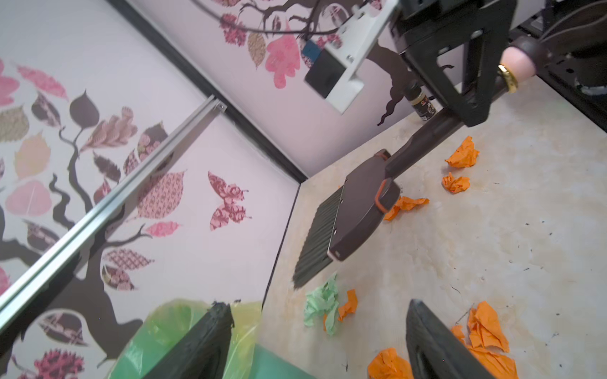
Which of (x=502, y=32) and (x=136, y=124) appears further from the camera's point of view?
(x=136, y=124)

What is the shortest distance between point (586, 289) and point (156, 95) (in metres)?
0.919

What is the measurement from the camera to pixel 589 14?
25.3cm

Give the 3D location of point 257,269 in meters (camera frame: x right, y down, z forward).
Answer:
(-0.136, 0.225, 0.742)

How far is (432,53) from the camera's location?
163mm

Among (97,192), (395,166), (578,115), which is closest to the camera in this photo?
(395,166)

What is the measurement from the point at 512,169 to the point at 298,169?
2.361 feet

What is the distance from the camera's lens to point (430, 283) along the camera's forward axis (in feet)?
1.172

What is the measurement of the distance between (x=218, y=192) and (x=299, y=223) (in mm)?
266

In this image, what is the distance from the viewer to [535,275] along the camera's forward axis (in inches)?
10.70

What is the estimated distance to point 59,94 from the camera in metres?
0.540

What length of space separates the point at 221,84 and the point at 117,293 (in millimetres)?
630

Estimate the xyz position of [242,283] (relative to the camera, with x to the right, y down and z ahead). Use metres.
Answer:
(-0.169, 0.247, 0.693)

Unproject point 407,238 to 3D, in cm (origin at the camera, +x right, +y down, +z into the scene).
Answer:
(19.2, 8.4, 43.3)

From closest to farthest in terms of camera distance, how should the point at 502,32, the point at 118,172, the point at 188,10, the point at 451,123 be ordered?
the point at 502,32 → the point at 451,123 → the point at 118,172 → the point at 188,10

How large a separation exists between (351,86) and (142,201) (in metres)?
0.596

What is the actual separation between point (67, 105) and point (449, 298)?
2.666 ft

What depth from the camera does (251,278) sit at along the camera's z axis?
0.716 meters

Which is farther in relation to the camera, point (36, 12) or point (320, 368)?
point (36, 12)

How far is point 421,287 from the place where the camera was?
363 millimetres

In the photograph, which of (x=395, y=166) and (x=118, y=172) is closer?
(x=395, y=166)

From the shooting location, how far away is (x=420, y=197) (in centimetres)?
46.7

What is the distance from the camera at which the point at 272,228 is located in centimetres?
84.2
